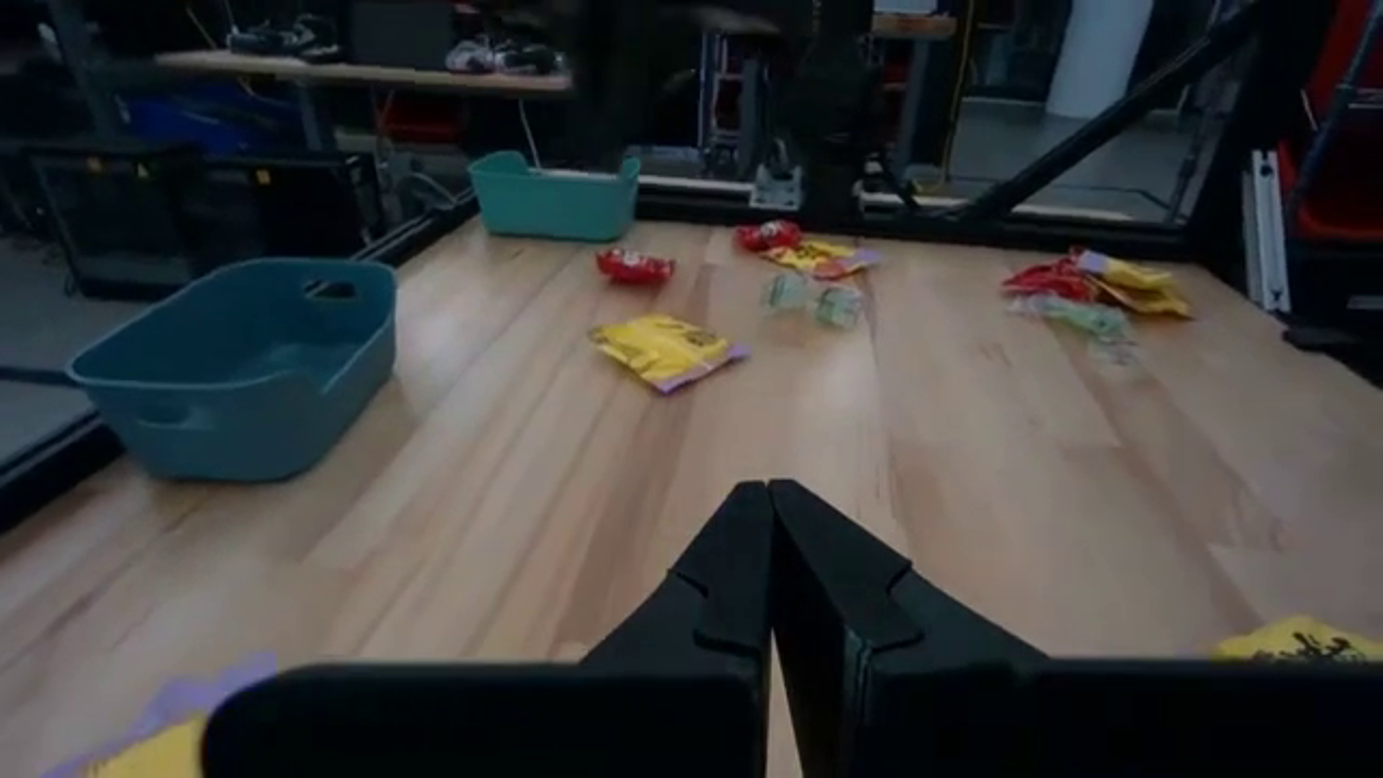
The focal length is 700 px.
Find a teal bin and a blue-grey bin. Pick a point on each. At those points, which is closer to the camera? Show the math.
Teal bin: pixel (541, 204), depth: about 64.4 cm
Blue-grey bin: pixel (204, 368), depth: about 38.1 cm
Depths: 38.1 < 64.4
Closer to the camera: blue-grey bin
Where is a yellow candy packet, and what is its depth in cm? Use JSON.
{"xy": [655, 344], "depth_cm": 46.1}
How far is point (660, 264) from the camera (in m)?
0.57
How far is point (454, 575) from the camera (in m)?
0.29
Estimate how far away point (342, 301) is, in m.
0.43
